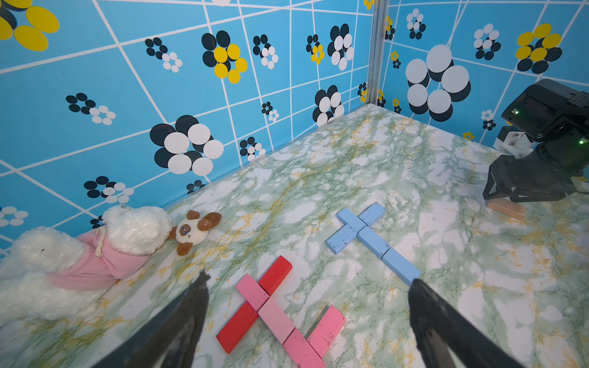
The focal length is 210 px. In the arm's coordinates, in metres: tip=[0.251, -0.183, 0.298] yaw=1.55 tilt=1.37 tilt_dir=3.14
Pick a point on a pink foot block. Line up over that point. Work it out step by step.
Pink foot block: at (322, 338)
Where the gripper would land: below the image
Gap right in the image ≈ 0.002 m
Gap up in the image ≈ 0.054 m
Image right, in the arm's axes = (cos(yaw), sin(yaw)) = (cos(1.55), sin(1.55)) = (0.021, 1.000)
Image up, in the arm's axes = (-sin(yaw), cos(yaw)) = (-1.000, 0.021)
Move = gap right * image right + gap up * image up = 0.002 * (0.021, 1.000) + 0.054 * (-1.000, 0.021) = (-0.054, 0.003) m
New position = tip + move = (0.251, -0.183) + (-0.054, 0.003) = (0.197, -0.180) m
Distance to move = sqrt((-0.054)^2 + 0.003^2) = 0.054 m
Lined up before the move (within 0.02 m)? 0.054 >= 0.02, so no
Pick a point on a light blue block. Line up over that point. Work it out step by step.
Light blue block: at (377, 244)
Where the gripper would land: below the image
Gap right in the image ≈ 0.120 m
Gap up in the image ≈ 0.193 m
Image right, in the arm's axes = (cos(yaw), sin(yaw)) = (cos(1.55), sin(1.55)) = (0.021, 1.000)
Image up, in the arm's axes = (-sin(yaw), cos(yaw)) = (-1.000, 0.021)
Move = gap right * image right + gap up * image up = 0.120 * (0.021, 1.000) + 0.193 * (-1.000, 0.021) = (-0.190, 0.124) m
New position = tip + move = (0.251, -0.183) + (-0.190, 0.124) = (0.061, -0.059) m
Distance to move = sqrt((-0.190)^2 + 0.124^2) = 0.227 m
Lined up before the move (within 0.02 m)? 0.227 >= 0.02, so no
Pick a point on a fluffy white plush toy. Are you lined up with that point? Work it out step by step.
Fluffy white plush toy: at (58, 271)
Where the gripper would land: below the image
Gap right in the image ≈ -0.382 m
Gap up in the image ≈ 0.111 m
Image right, in the arm's axes = (cos(yaw), sin(yaw)) = (cos(1.55), sin(1.55)) = (0.021, 1.000)
Image up, in the arm's axes = (-sin(yaw), cos(yaw)) = (-1.000, 0.021)
Move = gap right * image right + gap up * image up = -0.382 * (0.021, 1.000) + 0.111 * (-1.000, 0.021) = (-0.119, -0.380) m
New position = tip + move = (0.251, -0.183) + (-0.119, -0.380) = (0.132, -0.563) m
Distance to move = sqrt((-0.119)^2 + (-0.380)^2) = 0.398 m
Lined up (within 0.02 m)? 0.398 >= 0.02, so no
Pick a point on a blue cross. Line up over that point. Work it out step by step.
Blue cross: at (356, 224)
Where the gripper would land: below the image
Gap right in the image ≈ 0.090 m
Gap up in the image ≈ 0.240 m
Image right, in the arm's axes = (cos(yaw), sin(yaw)) = (cos(1.55), sin(1.55)) = (0.021, 1.000)
Image up, in the arm's axes = (-sin(yaw), cos(yaw)) = (-1.000, 0.021)
Move = gap right * image right + gap up * image up = 0.090 * (0.021, 1.000) + 0.240 * (-1.000, 0.021) = (-0.238, 0.095) m
New position = tip + move = (0.251, -0.183) + (-0.238, 0.095) = (0.013, -0.088) m
Distance to move = sqrt((-0.238)^2 + 0.095^2) = 0.256 m
Lined up before the move (within 0.02 m)? 0.256 >= 0.02, so no
